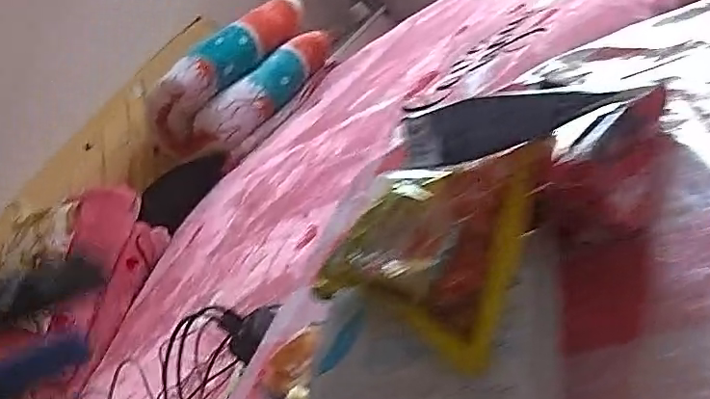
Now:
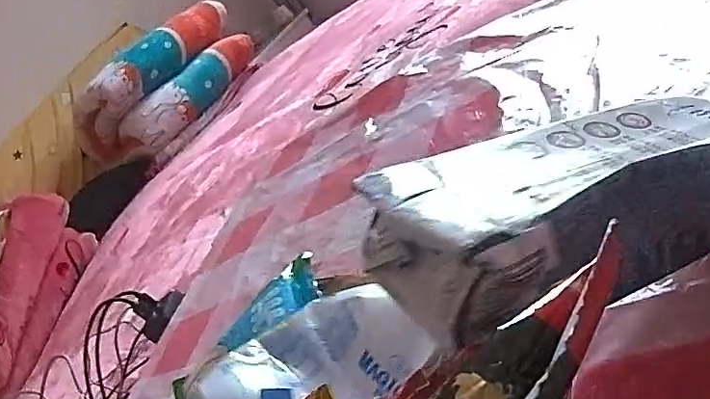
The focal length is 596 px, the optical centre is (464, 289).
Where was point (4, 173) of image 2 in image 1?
[73, 166]
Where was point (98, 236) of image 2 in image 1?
[171, 231]
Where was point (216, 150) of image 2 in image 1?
[296, 149]
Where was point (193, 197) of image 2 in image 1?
[272, 196]
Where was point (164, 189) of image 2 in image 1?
[240, 186]
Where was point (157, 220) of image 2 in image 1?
[234, 218]
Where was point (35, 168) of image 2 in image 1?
[105, 161]
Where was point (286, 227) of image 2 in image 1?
hidden
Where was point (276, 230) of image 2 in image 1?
hidden
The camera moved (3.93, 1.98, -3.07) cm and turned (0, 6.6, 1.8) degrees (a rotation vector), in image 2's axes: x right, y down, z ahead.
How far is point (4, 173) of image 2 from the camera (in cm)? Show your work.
In image 1: (73, 166)
Lens distortion: too large to triangulate
Depth ≈ 175.2 cm
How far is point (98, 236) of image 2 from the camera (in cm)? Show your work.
In image 1: (171, 231)
Lens distortion: too large to triangulate
Depth ≈ 171.2 cm
